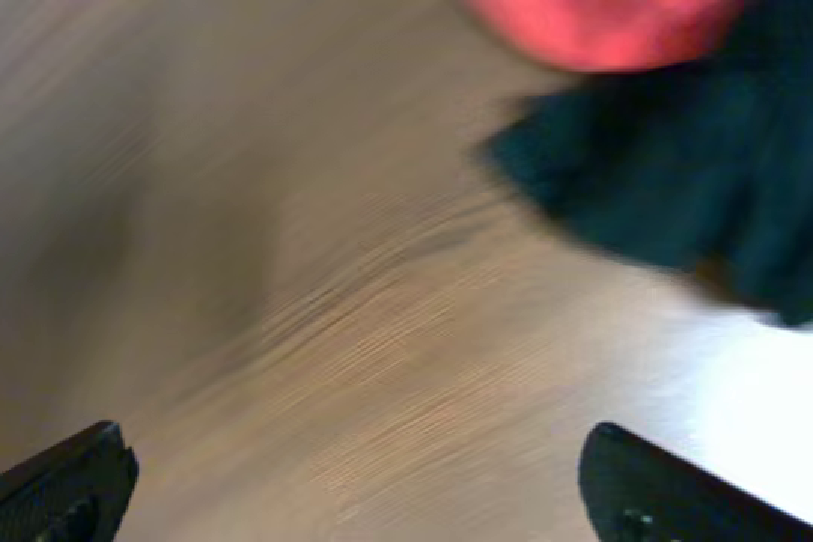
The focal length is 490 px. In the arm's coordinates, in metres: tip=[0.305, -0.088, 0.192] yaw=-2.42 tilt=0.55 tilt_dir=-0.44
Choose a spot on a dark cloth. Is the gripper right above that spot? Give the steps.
Dark cloth: pixel (678, 158)
Spot straight below the gripper: (436, 351)
Gap right in the image: about 0.116 m
Gap up in the image: about 0.095 m
Image right, in the arm's axes = (cos(yaw), sin(yaw)) = (cos(-2.42), sin(-2.42)) = (-0.751, -0.661)
Image up, in the arm's axes = (-sin(yaw), cos(yaw)) = (0.661, -0.751)
Move = gap right * image right + gap up * image up = 0.116 * (-0.751, -0.661) + 0.095 * (0.661, -0.751) = (-0.024, -0.148) m
Goal = tip + move = (0.305, -0.088) + (-0.024, -0.148) = (0.281, -0.236) m
Length of the move = sqrt((-0.024)^2 + (-0.148)^2) = 0.150 m
Lined up (within 0.02 m)? 0.150 >= 0.02, so no
